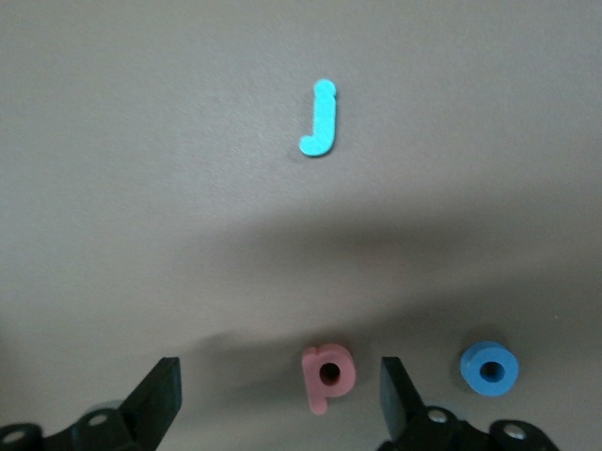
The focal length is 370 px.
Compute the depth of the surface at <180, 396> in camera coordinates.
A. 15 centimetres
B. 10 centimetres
A
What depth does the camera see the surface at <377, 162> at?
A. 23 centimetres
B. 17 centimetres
B
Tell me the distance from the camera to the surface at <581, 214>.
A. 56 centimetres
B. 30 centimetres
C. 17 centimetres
C
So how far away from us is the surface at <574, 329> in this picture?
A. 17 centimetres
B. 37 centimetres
A
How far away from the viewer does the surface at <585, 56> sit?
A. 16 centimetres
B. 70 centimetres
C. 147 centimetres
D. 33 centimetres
A
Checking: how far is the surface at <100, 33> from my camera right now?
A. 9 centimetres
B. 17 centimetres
B
